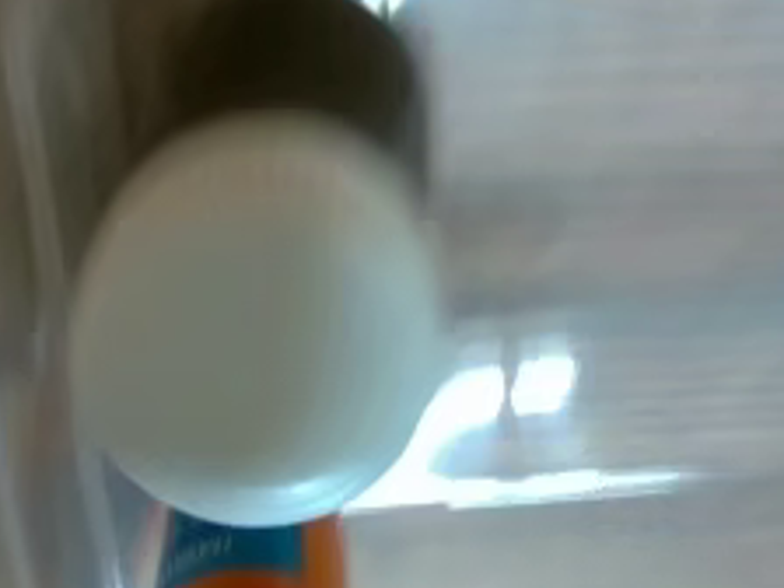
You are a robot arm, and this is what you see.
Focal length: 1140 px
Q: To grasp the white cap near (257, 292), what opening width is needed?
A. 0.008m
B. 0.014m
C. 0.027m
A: C. 0.027m
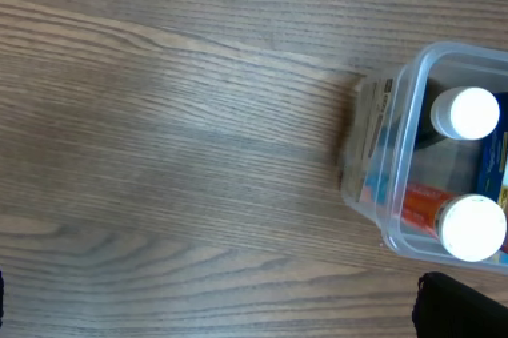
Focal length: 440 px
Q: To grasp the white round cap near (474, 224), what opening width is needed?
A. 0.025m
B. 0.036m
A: B. 0.036m
